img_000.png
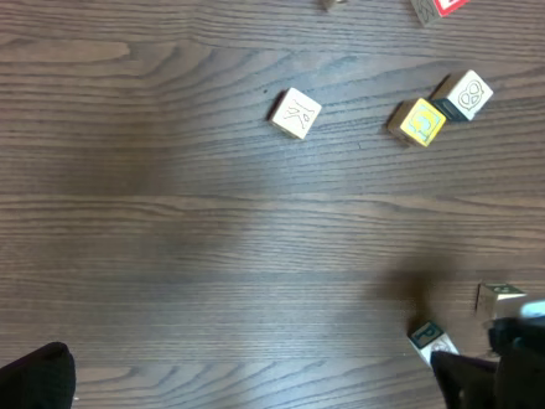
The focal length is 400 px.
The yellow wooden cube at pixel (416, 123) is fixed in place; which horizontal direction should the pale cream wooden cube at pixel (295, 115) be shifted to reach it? Right.
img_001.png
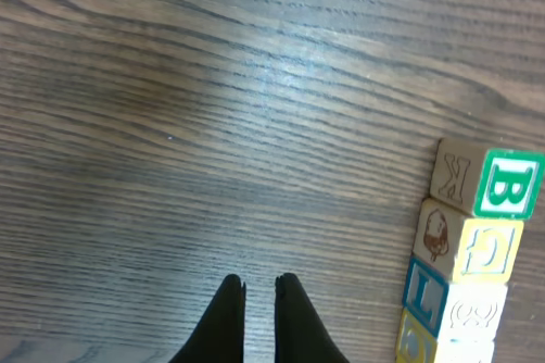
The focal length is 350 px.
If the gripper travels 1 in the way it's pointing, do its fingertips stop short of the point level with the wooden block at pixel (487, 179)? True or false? True.
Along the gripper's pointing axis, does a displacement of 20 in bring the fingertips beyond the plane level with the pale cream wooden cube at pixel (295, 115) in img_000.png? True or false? True.
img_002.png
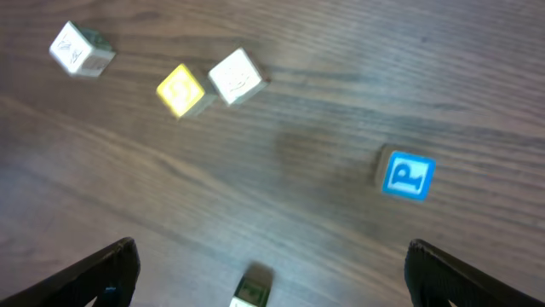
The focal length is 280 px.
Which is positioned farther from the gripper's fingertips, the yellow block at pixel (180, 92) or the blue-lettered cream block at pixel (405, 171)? The yellow block.
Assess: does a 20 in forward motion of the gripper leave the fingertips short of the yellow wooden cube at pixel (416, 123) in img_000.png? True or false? False.
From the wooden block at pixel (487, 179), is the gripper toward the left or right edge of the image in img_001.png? Left.
